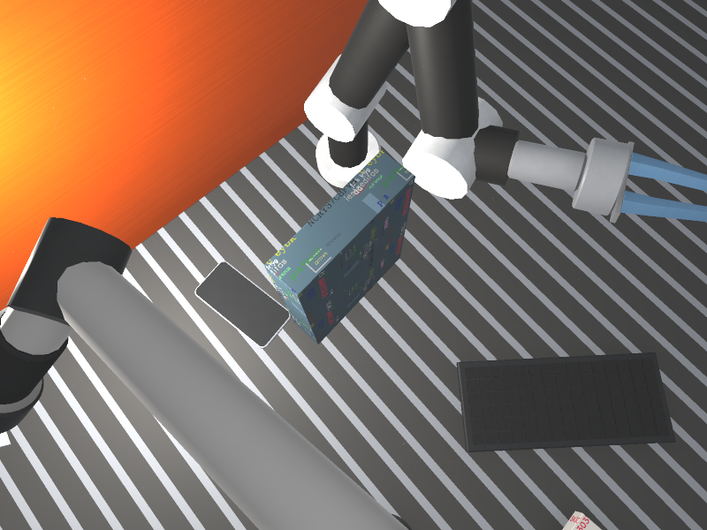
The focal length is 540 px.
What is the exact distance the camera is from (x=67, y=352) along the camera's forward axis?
0.851 metres

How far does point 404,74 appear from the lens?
101.0cm

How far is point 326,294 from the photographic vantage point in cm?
67.5

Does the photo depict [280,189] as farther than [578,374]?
Yes

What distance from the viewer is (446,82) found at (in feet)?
1.809

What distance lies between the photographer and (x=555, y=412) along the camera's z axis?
79.2 cm

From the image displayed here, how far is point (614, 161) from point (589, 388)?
1.271 ft

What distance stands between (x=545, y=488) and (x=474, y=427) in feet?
0.430

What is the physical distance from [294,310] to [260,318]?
6.16 inches

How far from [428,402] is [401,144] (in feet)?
1.465

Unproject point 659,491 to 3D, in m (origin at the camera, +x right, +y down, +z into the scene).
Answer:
(0.436, 0.322, 0.771)

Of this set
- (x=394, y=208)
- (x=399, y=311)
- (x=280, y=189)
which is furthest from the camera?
(x=280, y=189)

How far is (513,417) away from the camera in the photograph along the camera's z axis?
2.604ft

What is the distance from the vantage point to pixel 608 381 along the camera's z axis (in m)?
0.805

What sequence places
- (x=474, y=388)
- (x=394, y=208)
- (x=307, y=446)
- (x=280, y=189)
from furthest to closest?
1. (x=280, y=189)
2. (x=474, y=388)
3. (x=394, y=208)
4. (x=307, y=446)

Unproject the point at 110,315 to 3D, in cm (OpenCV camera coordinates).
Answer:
(-16.0, 3.3, 35.5)

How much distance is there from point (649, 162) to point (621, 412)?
393mm

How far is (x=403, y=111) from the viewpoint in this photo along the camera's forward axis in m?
0.984

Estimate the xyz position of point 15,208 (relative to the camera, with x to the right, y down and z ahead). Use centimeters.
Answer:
(-43.7, -7.3, 70.1)

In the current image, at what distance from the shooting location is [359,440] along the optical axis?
0.800m

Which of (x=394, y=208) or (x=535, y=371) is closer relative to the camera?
(x=394, y=208)

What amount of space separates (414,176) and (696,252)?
1.841 ft
